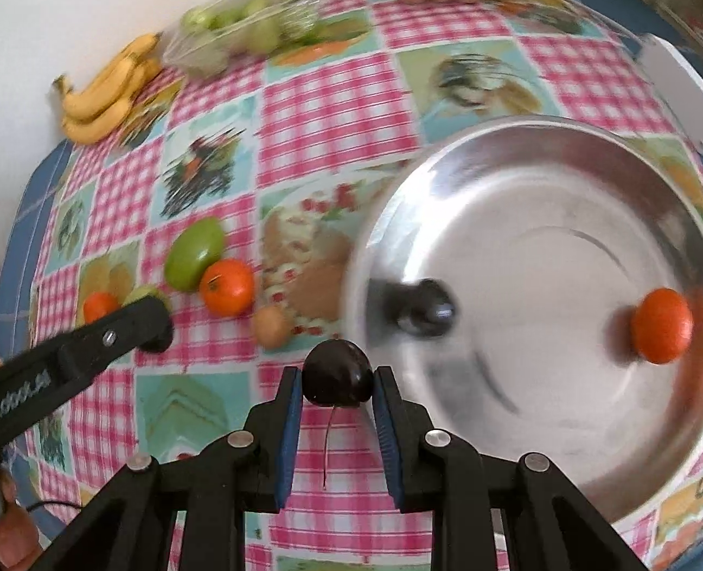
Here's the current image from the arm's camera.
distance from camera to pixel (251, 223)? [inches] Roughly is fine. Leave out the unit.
9
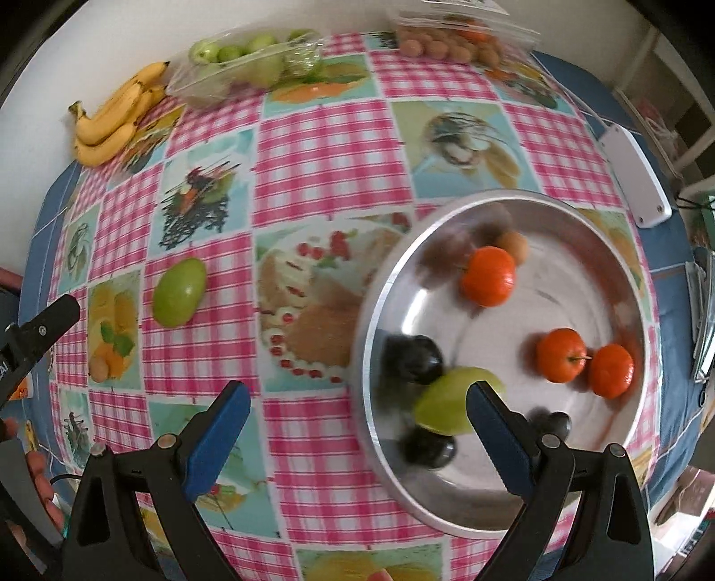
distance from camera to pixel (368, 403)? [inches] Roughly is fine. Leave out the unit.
5
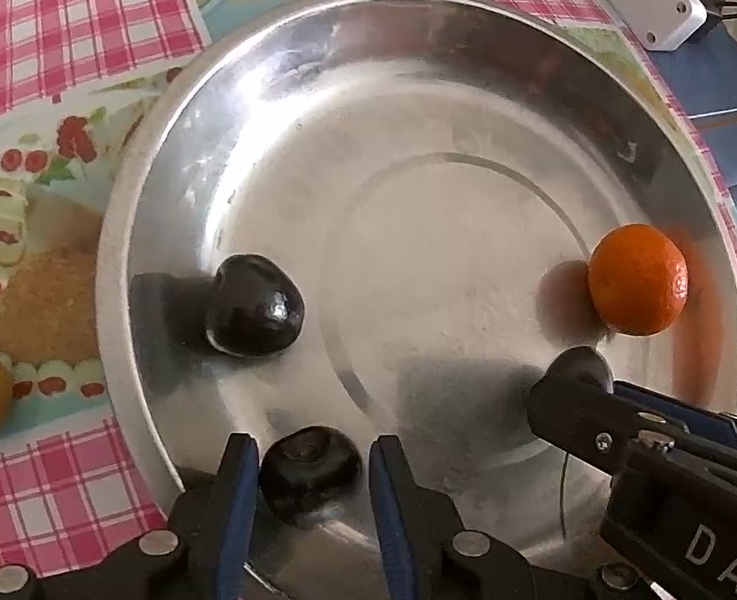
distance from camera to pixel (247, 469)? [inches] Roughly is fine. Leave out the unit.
4
